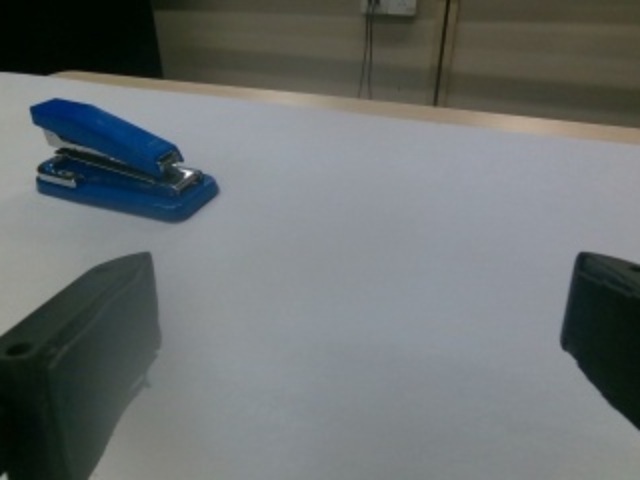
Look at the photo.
- i need the depth for the spot at pixel (345,449)
[m]
= 0.156
- Checking: how far is the stapler located at (123,163) from my camera right now, in m?
= 0.285
- which of the spot at pixel (239,77) and the spot at pixel (207,223) does the camera see from farther away
= spot at pixel (239,77)
- Estimate the distance from the camera to the spot at pixel (195,35). [m]
= 1.553
